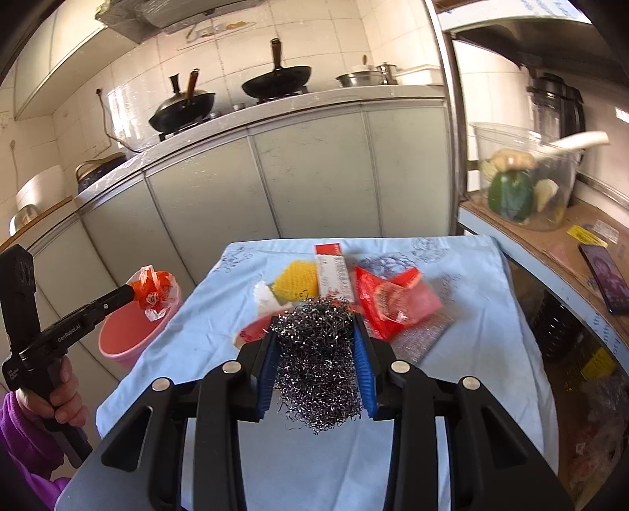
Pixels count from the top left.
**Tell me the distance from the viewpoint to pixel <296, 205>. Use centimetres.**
Roughly 83.7 cm from the viewpoint.

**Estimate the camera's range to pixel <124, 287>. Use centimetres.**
Around 18.9 cm.

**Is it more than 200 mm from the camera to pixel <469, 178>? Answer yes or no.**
yes

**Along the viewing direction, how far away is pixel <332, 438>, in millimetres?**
Estimated at 173 mm.

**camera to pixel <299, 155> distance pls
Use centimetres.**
It's about 75.0 cm away.

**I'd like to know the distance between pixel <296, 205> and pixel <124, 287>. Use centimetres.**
I'd say 69.5 cm.

